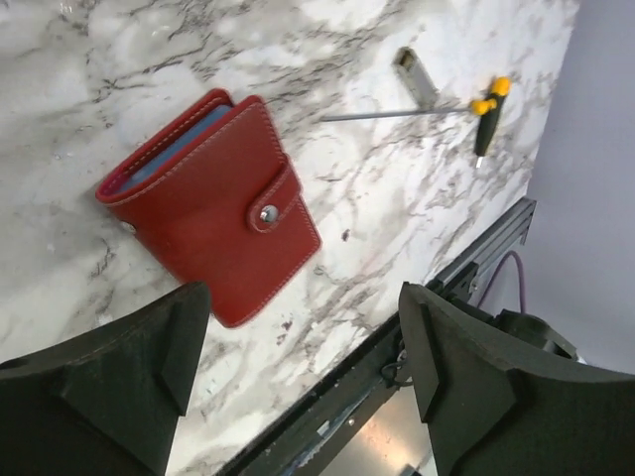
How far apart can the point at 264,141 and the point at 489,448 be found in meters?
0.15

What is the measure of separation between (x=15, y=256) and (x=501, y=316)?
46.2 centimetres

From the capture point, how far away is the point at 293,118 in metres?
0.21

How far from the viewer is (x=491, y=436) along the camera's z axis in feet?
0.24

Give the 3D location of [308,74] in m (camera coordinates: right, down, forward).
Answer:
(-0.007, -0.091, 0.209)

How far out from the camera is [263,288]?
0.22m

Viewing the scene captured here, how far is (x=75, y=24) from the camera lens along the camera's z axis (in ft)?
0.42

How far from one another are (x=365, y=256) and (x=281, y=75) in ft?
0.57

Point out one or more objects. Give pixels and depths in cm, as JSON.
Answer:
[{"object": "card holder", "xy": [213, 203], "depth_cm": 17.1}]

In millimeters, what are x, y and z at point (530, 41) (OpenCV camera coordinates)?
(226, -218, 415)

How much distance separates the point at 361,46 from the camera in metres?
0.23

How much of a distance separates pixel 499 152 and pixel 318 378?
0.35 meters

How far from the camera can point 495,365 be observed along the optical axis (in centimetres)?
7.3

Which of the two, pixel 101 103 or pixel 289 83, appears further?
pixel 289 83

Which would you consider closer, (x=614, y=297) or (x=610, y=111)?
(x=610, y=111)

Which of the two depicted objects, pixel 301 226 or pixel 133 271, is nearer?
pixel 133 271

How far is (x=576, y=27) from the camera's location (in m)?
0.52

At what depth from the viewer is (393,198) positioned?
0.33 meters
